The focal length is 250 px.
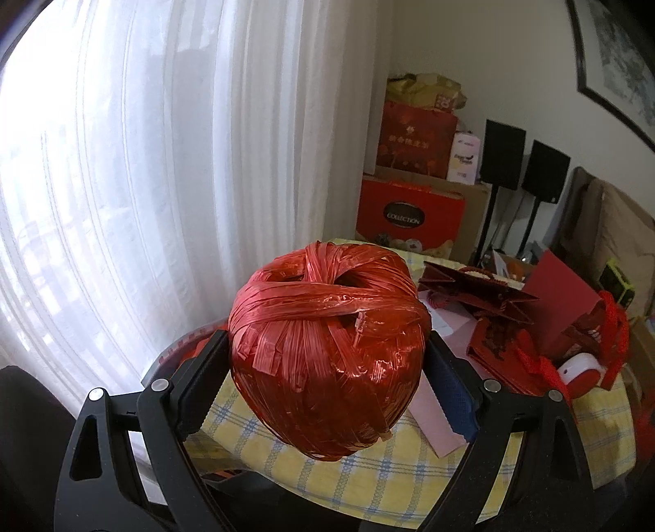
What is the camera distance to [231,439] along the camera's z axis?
6.31 inches

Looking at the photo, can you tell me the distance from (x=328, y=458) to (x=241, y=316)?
0.078 metres

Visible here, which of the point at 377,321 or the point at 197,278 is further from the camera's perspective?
the point at 197,278

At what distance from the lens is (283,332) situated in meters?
0.084

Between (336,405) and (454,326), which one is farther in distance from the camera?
(454,326)

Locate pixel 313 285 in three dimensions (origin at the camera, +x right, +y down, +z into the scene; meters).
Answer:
(-0.005, 0.008, 0.095)

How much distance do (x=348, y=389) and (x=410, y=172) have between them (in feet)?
2.402

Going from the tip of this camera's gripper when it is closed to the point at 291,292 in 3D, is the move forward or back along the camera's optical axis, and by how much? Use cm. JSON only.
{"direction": "back", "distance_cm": 3.8}

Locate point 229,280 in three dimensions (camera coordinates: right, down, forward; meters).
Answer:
(-0.183, 0.032, 0.456)

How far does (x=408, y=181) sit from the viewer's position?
0.686 meters

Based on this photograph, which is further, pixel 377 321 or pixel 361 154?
pixel 361 154

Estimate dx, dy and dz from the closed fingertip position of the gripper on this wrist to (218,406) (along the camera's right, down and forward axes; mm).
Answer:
(-95, 92, 52)

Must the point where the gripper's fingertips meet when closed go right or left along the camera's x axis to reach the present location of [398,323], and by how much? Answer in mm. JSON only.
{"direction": "right", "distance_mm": 27}

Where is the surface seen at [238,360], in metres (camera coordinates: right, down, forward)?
(-0.033, 0.036, 0.085)

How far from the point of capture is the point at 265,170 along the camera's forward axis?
0.380 metres

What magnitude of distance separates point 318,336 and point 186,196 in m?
0.348

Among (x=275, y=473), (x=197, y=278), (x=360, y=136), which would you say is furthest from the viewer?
(x=360, y=136)

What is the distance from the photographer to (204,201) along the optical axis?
35.5cm

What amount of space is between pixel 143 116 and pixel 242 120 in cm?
15.1

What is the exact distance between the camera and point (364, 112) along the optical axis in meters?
0.473

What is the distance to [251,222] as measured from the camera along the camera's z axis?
422 millimetres

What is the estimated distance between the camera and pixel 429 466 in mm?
138

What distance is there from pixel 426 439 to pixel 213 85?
477mm

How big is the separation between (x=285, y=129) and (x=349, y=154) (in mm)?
186

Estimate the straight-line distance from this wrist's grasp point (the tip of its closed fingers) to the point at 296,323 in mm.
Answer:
48

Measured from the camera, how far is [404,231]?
2.267ft

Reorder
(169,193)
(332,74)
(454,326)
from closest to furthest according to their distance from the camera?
(454,326) < (169,193) < (332,74)
